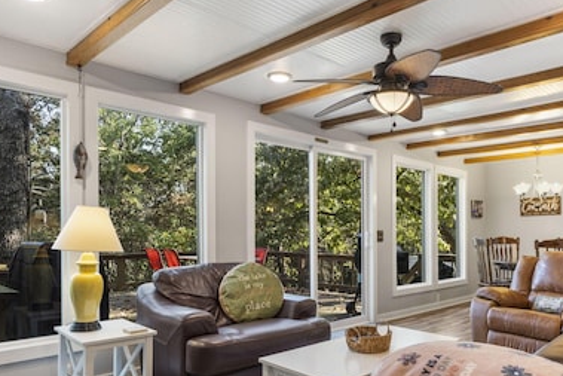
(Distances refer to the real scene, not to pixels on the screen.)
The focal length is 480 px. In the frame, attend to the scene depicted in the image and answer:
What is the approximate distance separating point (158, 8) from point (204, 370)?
6.77ft

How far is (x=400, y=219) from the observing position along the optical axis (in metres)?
6.46

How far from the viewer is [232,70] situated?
3.67 metres

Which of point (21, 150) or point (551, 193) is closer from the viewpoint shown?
point (21, 150)

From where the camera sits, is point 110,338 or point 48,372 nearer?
point 110,338

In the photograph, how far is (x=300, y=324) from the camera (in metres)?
3.40

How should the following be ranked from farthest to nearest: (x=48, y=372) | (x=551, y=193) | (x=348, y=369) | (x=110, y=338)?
(x=551, y=193)
(x=48, y=372)
(x=110, y=338)
(x=348, y=369)

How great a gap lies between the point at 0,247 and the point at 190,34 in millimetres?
1902

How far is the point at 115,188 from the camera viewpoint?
3.89 metres

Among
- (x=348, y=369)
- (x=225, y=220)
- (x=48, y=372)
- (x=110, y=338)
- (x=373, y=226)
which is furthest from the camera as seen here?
(x=373, y=226)

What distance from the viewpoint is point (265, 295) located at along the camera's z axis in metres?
3.69

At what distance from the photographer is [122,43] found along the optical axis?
11.3 feet

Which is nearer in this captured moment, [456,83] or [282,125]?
[456,83]

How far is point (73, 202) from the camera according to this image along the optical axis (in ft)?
11.7

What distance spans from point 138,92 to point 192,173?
0.78m

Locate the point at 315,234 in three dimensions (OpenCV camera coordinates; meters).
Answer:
(0.39, 0.52, 5.27)

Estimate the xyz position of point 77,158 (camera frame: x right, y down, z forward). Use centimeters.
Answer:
(-143, -19, 360)

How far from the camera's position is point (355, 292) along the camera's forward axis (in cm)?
582

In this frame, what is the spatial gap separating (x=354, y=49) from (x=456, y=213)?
4.85m

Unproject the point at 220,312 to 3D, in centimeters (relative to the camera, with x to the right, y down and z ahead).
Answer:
(-46, 96, 364)

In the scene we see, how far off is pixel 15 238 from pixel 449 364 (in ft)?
10.8

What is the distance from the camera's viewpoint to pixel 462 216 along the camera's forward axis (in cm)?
742

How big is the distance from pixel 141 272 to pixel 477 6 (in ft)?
10.3
